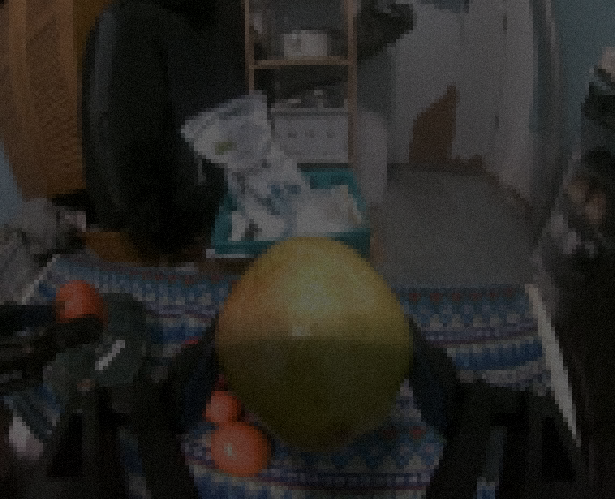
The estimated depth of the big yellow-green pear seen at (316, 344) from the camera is 7.3 cm.
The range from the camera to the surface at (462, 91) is 119.5 cm.
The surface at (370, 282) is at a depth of 8.7 cm.
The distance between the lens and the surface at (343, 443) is 7.1 cm.
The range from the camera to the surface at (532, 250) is 97.0 cm.
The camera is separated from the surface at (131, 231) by 64.9 cm.
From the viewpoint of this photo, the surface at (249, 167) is 60.5 cm away.
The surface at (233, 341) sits 8.4 cm from the camera.
